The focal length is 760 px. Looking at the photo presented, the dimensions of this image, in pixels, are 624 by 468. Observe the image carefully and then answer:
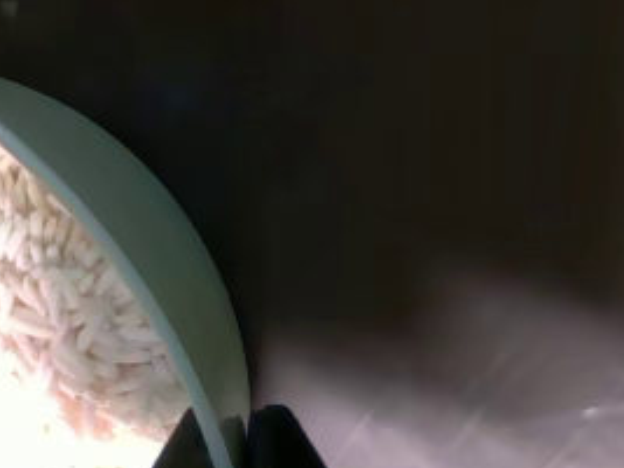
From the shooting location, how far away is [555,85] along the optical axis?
0.10 meters

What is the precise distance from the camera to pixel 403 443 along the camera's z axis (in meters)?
0.12

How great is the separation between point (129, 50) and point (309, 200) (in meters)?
0.04

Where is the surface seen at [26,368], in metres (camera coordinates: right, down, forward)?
(-0.046, 0.022, 0.120)

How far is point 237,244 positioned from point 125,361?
0.03 meters

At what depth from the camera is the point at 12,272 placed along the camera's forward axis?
0.12 metres

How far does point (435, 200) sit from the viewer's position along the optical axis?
0.363 ft

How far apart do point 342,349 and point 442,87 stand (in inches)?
1.65

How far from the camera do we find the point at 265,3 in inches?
4.22

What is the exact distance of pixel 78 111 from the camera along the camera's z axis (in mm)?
116

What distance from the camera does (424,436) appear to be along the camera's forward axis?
120 millimetres

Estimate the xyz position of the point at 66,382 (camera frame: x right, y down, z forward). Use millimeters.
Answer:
(-39, 24, 120)

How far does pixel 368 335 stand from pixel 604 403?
3.4 centimetres

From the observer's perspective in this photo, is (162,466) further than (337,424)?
No

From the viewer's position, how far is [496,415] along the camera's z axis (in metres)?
0.12

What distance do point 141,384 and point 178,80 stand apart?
4.7 centimetres

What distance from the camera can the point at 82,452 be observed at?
0.404 ft

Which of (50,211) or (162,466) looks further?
(50,211)

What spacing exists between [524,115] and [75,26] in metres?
0.07

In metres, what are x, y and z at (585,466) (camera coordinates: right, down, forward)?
(0.039, 0.033, 0.117)
